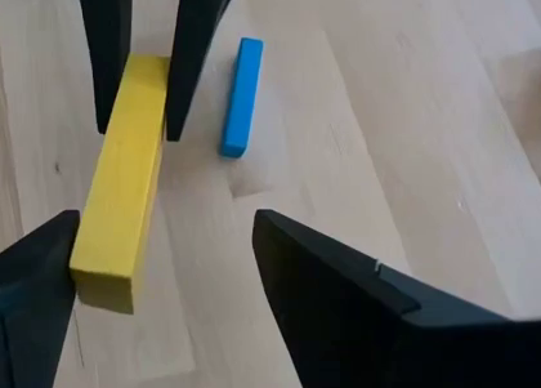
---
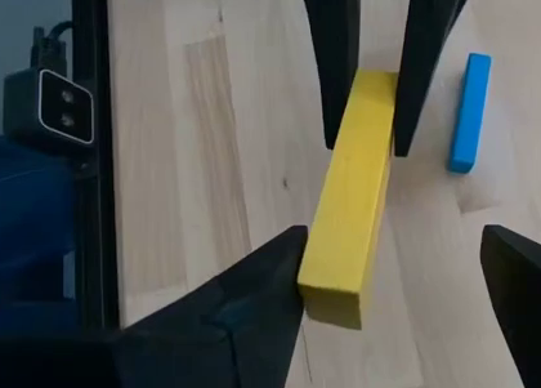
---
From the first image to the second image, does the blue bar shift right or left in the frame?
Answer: right
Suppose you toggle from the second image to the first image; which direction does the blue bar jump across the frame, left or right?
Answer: left
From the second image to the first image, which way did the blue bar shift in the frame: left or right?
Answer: left
